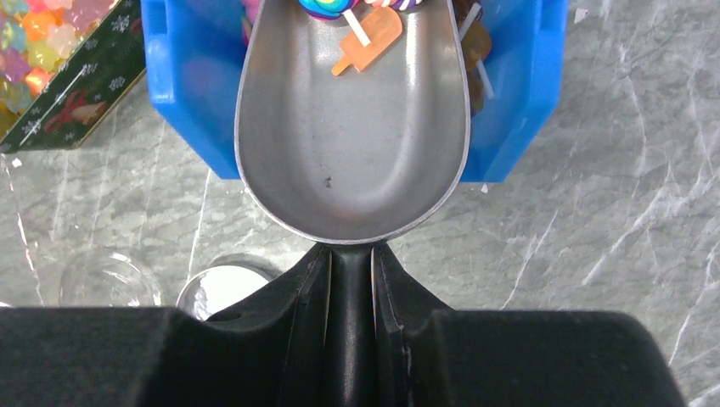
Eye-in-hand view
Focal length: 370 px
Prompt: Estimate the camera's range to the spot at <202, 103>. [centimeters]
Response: About 15.6 cm.

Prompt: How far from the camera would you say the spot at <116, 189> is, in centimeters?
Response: About 26.4 cm.

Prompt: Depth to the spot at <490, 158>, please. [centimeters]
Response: About 17.6 cm.

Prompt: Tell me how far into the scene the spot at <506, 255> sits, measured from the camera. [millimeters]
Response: About 257 mm.

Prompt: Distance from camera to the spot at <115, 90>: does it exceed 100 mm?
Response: Yes.

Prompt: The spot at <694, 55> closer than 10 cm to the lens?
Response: No.

